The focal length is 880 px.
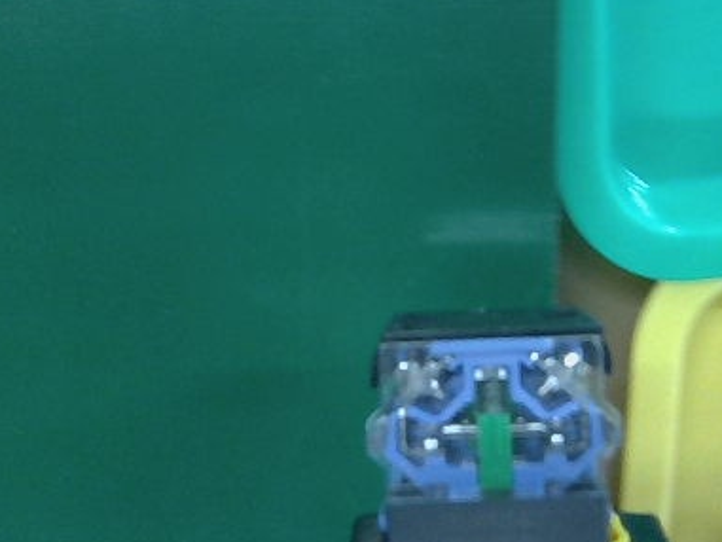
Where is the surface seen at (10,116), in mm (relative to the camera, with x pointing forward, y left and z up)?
(176, 67, 30)

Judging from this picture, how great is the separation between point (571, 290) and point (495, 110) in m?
0.096

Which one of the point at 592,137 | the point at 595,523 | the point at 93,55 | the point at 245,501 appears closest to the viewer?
the point at 595,523

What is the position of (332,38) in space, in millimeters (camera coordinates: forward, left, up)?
(174, 6, 46)

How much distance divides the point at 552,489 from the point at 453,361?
0.025 m

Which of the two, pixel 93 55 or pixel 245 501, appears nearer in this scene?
pixel 93 55

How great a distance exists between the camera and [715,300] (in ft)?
0.847

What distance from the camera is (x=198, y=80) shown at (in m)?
0.176

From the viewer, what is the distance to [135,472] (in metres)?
0.192

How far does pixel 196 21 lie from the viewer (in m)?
0.173

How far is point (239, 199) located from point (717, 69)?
148 millimetres

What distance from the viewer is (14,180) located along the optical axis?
0.587 ft

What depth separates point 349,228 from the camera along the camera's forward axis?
0.599ft

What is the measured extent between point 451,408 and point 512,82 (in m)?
0.073

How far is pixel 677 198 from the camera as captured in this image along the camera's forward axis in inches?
9.43

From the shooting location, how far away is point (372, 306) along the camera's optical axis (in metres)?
0.186

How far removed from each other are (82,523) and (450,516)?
9.4cm

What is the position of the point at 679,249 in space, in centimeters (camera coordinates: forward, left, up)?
(22.4, -8.4, 0.6)

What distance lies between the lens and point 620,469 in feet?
0.825

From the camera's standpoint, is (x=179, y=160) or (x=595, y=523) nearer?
(x=595, y=523)

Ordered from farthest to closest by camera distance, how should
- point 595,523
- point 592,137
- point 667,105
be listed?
point 667,105
point 592,137
point 595,523

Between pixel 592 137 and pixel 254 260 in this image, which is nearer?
pixel 254 260

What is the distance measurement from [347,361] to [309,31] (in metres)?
0.069
